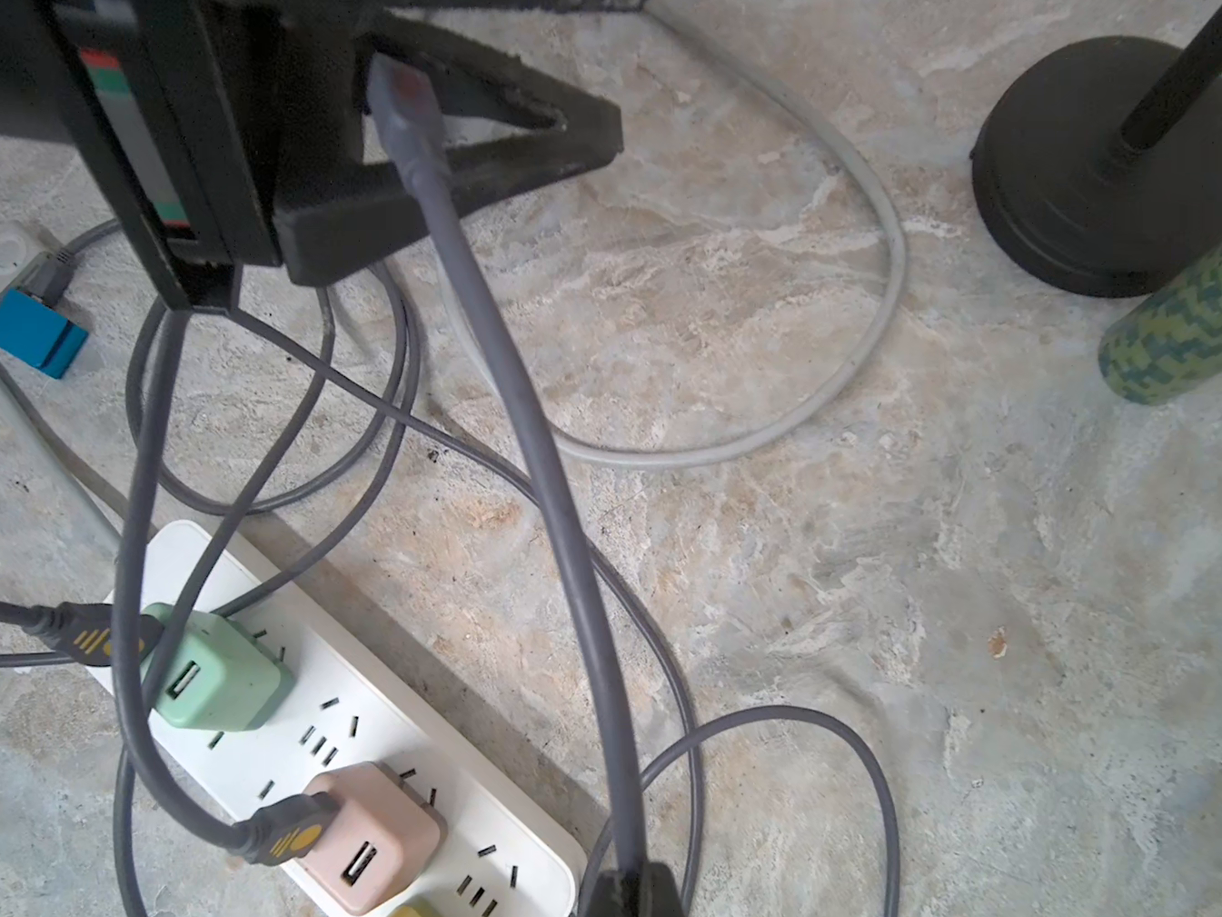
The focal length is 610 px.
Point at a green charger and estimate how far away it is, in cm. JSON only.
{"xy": [226, 686], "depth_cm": 21.6}
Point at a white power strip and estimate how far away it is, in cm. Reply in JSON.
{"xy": [505, 864], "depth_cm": 23.4}
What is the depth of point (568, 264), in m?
0.31
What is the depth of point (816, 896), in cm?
24.9
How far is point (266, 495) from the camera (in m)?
0.30
